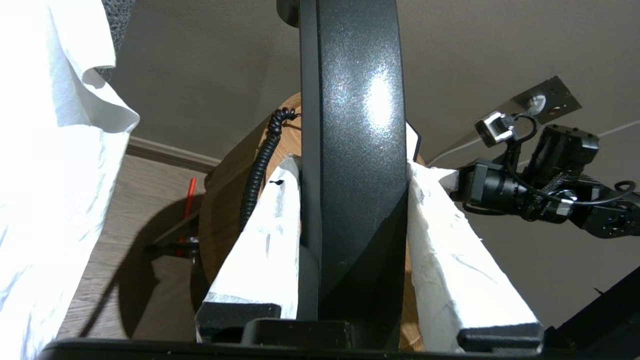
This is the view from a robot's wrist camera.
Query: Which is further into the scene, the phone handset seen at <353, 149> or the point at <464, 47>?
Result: The point at <464, 47> sits farther back.
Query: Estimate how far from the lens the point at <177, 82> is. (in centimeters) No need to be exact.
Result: Somewhere near 60 cm.
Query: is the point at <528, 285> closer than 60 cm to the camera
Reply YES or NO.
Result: NO
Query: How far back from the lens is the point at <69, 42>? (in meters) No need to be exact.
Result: About 0.16 m.
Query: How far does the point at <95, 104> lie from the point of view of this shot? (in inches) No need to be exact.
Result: 8 in or so.
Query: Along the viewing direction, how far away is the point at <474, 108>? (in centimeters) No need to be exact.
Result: Roughly 75 cm from the viewpoint.
